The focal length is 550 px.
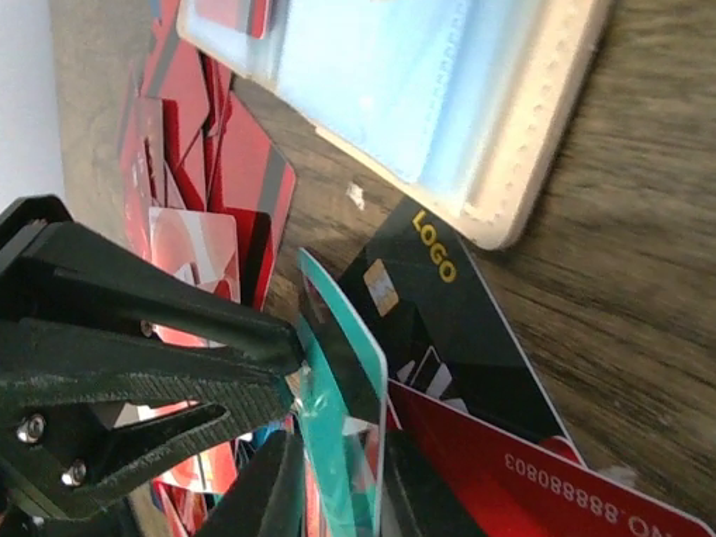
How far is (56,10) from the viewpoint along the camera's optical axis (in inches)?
19.65

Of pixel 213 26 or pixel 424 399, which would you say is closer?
pixel 424 399

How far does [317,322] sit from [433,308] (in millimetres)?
38

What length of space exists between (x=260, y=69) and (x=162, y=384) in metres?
0.08

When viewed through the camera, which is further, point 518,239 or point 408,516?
point 518,239

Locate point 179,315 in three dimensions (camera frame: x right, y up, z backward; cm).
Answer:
(-4.7, -1.3, -14.4)

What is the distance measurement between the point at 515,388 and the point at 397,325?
3.2 cm

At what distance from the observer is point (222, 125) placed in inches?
7.32

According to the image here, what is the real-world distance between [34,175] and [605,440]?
2.345 feet

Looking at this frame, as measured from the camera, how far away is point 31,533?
45.1 centimetres

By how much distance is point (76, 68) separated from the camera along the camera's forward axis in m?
0.44

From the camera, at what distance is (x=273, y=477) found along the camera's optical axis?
0.07 metres

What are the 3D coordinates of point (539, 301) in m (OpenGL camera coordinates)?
(0.029, -0.005, -0.088)

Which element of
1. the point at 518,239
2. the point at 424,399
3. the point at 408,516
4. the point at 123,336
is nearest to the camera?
the point at 408,516

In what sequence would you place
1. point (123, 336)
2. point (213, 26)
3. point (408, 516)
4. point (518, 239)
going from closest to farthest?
1. point (408, 516)
2. point (518, 239)
3. point (123, 336)
4. point (213, 26)

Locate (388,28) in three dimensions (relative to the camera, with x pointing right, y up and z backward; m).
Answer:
(0.005, 0.042, -0.095)

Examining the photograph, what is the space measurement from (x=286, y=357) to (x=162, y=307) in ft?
0.12

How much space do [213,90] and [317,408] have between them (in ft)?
0.40

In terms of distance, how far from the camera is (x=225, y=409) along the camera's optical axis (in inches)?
5.41

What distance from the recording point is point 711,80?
65 millimetres

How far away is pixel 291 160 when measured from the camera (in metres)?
0.15

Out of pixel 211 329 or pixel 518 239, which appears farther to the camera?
pixel 211 329

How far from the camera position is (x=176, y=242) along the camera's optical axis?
214 mm
